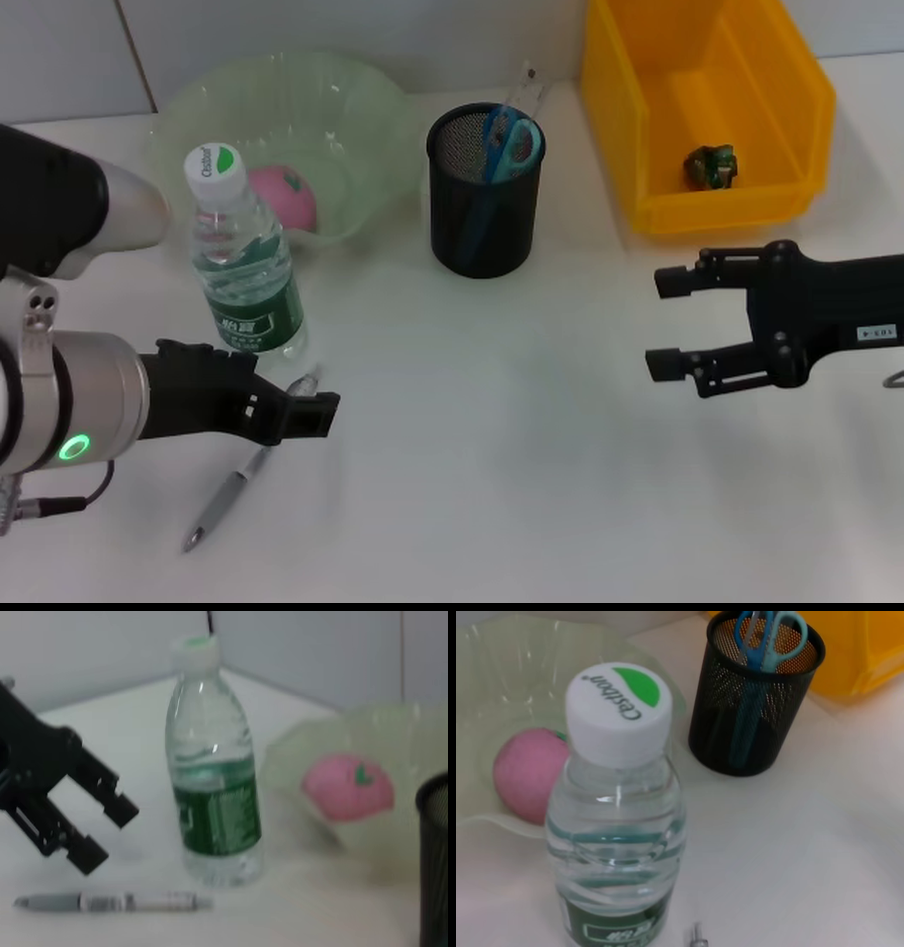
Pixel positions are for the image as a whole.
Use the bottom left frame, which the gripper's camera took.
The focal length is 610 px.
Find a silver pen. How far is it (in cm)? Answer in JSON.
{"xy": [110, 902], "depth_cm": 43.8}
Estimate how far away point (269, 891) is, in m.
0.431
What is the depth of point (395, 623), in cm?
59.3
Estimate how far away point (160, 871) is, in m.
0.475
